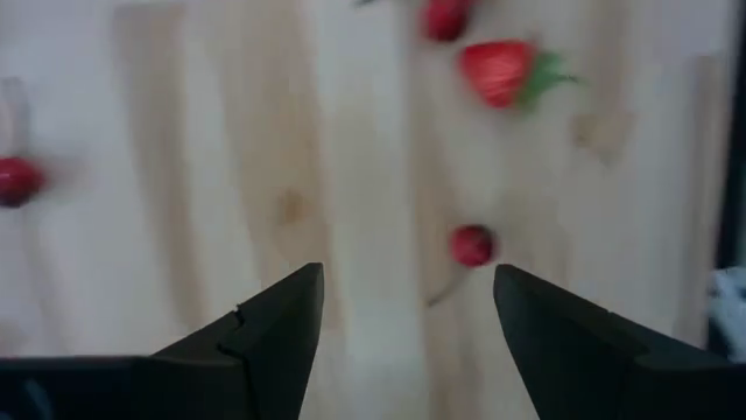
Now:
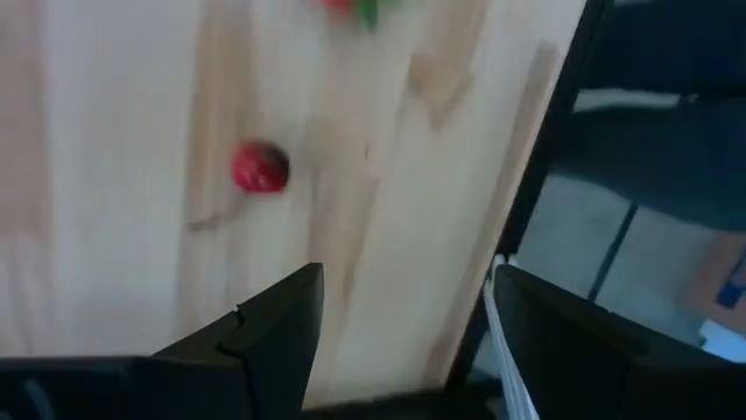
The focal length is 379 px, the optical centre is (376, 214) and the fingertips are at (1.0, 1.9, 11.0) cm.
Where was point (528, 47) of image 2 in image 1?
[684, 64]
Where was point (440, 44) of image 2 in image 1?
[595, 100]
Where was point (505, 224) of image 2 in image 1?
[716, 236]
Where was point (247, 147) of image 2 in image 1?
[458, 232]
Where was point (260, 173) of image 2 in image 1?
[477, 249]
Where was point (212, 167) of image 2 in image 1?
[435, 254]
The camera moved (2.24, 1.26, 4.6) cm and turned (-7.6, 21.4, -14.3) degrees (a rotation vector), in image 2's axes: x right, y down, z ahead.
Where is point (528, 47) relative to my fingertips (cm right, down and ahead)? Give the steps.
Match in image 1: (684, 64)
Lens distortion: small
Without the rotation = (684, 64) rotated by (7.6, -21.4, 14.3) degrees = (532, 94)
Parallax in y = 94 − 47 = 47 px
Pixels from centre = 94 − 214 = -120 px
Depth = (focal length × move down − pixels from centre × move ahead) ÷ parallax = (379 × 1.26 − (-120) × 4.6) ÷ 47 = (477.54 − (-552)) ÷ 47 = 1029.54 ÷ 47 = 21.9 cm
Right of the camera ≈ 8.9 cm
Down from the camera ≈ -9.8 cm
From the fingertips = (right, down, depth) − fingertips = (8.9, -9.8, 21.9) − (1.0, 1.9, 11.0) = (7.9, -11.7, 10.9) cm
Between the fingers? no
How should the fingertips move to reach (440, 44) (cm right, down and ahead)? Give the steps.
Match in image 1: (595, 100)
Lens distortion: small
Without the rotation = (595, 100) rotated by (7.6, -21.4, 14.3) degrees = (463, 99)
Parallax in y = 99 − 44 = 55 px
Pixels from centre = 99 − 214 = -115 px
Depth = (focal length × move down − pixels from centre × move ahead) ÷ parallax = (379 × 1.26 − (-115) × 4.6) ÷ 55 = (477.54 − (-529)) ÷ 55 = 1006.54 ÷ 55 = 18.3 cm
Right of the camera = (x − centre x) × depth ÷ focal length = (440 − 376) × 18.3 ÷ 379 = 3.1 cm
Down from the camera = (y − centre y) × depth ÷ focal length = (44 − 214) × 18.3 ÷ 379 = -8.2 cm
From the fingertips = (right, down, depth) − fingertips = (3.1, -8.2, 18.3) − (1.0, 1.9, 11.0) = (2.1, -10.1, 7.3) cm
Between the fingers? no
